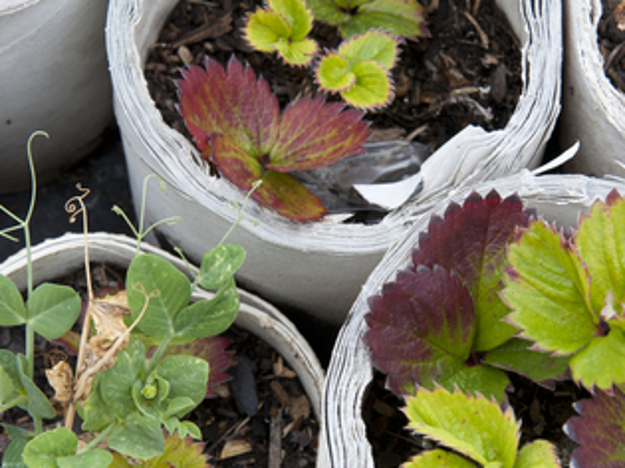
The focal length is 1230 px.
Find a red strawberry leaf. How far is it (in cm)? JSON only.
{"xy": [477, 256], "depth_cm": 42.2}
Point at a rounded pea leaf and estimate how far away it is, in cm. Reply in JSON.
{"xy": [155, 294], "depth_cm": 40.5}
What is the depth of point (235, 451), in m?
0.496
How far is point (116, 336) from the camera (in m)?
0.439
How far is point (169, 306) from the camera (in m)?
0.410
